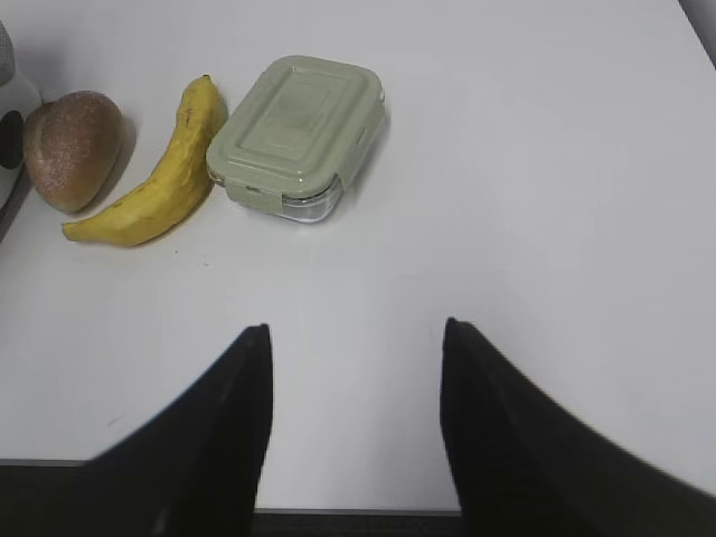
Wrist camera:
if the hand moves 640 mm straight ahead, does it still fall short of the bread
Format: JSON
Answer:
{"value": false}
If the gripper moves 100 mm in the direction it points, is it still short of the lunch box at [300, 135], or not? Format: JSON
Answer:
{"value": true}
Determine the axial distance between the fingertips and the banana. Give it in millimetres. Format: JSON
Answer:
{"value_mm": 315}
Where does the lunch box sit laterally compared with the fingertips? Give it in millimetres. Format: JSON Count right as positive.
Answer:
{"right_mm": -35}
